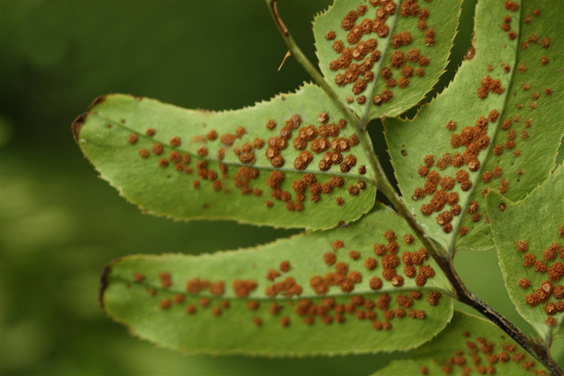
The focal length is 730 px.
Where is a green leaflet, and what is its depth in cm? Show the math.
Position in the image: (301, 271)
Endpoints: (104, 303), (448, 289)
Apparent size = √((448 − 104)² + (303 − 289)²) = 344 px
Actual size ≈ 4.9 cm
Distance from the camera = focal length × actual size / apparent size = 730 × 4.9 / 344 = 10.4 cm
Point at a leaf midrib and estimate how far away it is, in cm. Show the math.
Position in the image: (280, 298)
Endpoints: (110, 281), (455, 298)
Apparent size = √((455 − 110)² + (298 − 281)²) = 345 px
Actual size ≈ 4.7 cm
Distance from the camera = focal length × actual size / apparent size = 730 × 4.7 / 345 = 9.9 cm
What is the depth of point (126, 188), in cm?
10.3
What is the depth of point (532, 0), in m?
0.101
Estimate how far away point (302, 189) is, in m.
0.104
